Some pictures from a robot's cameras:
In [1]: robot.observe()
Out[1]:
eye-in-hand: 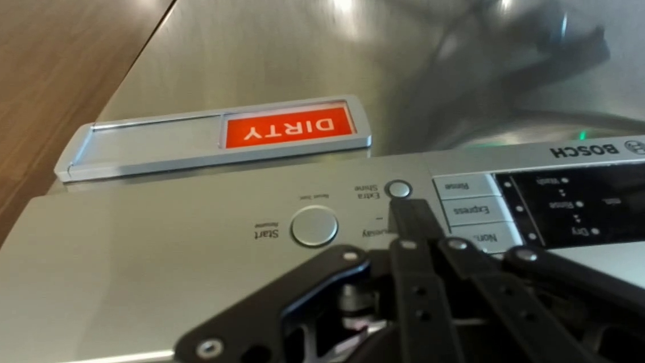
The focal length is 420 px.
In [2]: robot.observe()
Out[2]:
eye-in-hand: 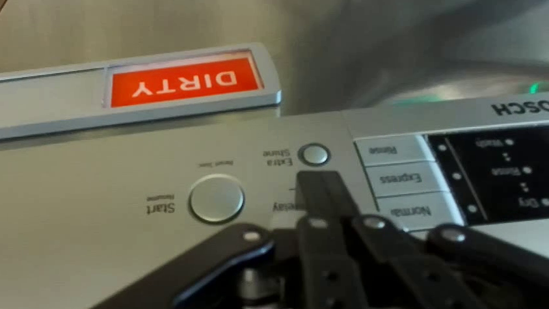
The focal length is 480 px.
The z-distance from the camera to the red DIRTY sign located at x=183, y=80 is 246 millimeters.
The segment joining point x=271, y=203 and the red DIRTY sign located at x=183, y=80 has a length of 98 millimeters.
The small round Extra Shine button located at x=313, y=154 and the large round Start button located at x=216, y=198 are 45 millimeters apart.
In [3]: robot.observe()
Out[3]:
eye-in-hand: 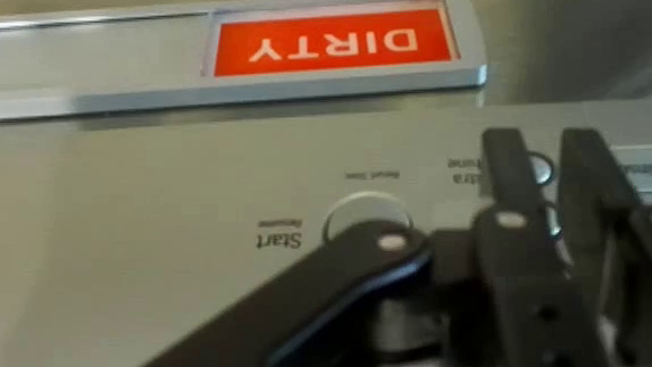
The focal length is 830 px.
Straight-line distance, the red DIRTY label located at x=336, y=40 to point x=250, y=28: 30 millimeters.
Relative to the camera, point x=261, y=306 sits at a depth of 108 millimeters.
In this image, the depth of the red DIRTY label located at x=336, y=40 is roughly 272 millimeters.
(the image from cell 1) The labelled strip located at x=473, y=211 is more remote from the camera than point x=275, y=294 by 86 millimeters.
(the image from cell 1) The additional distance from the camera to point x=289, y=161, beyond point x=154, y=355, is 82 millimeters.
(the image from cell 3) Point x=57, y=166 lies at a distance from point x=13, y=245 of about 27 millimeters.
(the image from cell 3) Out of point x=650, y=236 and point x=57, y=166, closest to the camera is point x=650, y=236.
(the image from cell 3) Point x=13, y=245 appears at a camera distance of 215 millimeters.
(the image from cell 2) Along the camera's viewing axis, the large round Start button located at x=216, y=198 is 182 millimeters out.
